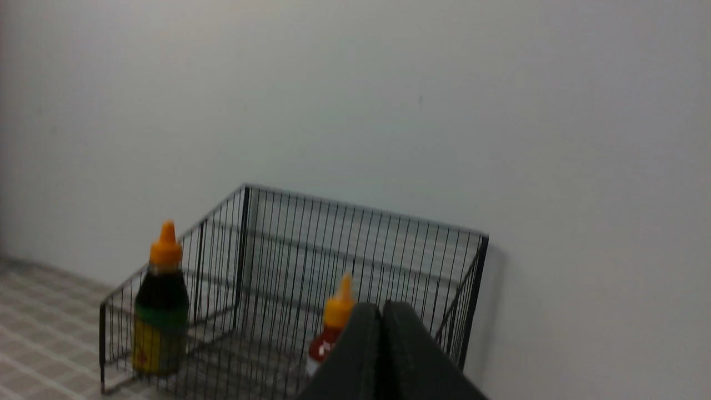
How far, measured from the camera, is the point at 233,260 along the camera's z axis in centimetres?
75.6

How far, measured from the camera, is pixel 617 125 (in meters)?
0.51

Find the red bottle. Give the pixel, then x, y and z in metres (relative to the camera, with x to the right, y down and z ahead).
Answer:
[334, 322], at (-0.031, 0.109, 0.483)

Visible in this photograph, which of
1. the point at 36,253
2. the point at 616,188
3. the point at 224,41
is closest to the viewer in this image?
the point at 616,188

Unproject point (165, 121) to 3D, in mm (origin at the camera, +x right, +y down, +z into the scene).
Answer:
(-295, -129, 744)

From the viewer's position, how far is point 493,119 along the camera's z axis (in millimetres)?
562

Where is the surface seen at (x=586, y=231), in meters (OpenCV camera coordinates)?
(0.238, 0.025, 0.546)

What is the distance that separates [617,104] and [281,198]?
0.43 metres

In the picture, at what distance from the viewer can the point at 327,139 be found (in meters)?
0.65

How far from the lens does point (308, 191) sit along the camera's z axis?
0.67 m

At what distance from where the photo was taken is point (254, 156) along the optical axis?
2.284 ft

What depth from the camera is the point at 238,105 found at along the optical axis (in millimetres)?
691

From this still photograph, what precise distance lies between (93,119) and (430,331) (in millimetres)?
610

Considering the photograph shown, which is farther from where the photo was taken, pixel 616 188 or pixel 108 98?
pixel 108 98

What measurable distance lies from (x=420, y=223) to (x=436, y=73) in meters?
0.18

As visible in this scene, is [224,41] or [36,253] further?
[36,253]

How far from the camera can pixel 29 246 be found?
91.1 centimetres

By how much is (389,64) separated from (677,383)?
477 mm
